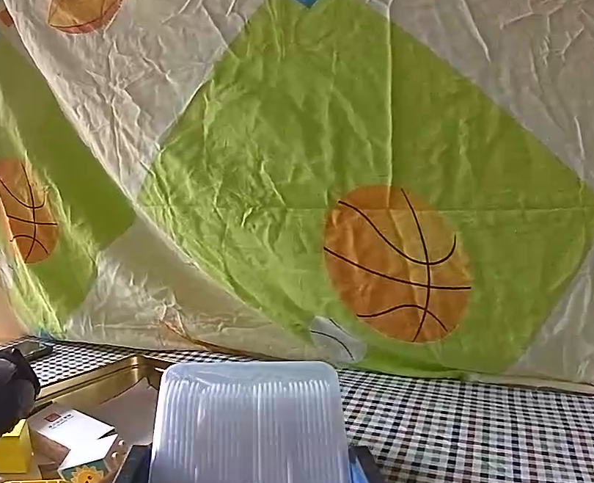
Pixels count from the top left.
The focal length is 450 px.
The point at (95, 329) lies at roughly 22.3 inches from the camera.
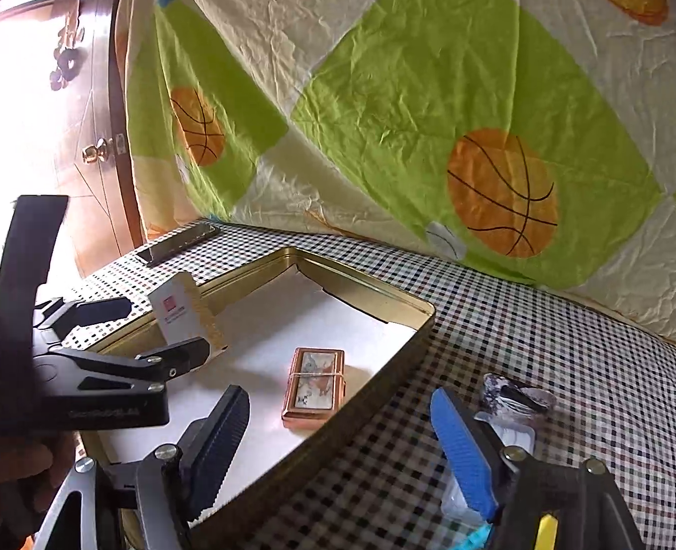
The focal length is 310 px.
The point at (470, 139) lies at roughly 12.5 inches from the camera.
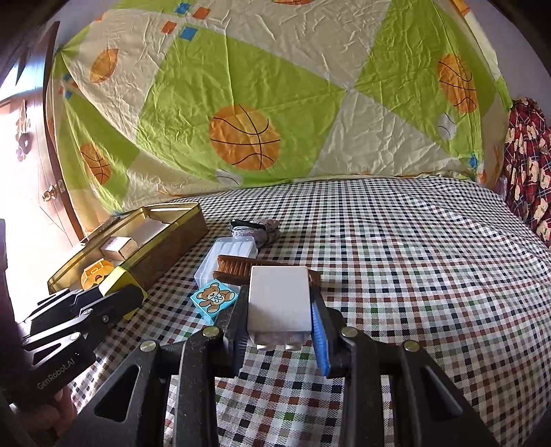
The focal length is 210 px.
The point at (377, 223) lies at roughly 11.1 inches from the camera.
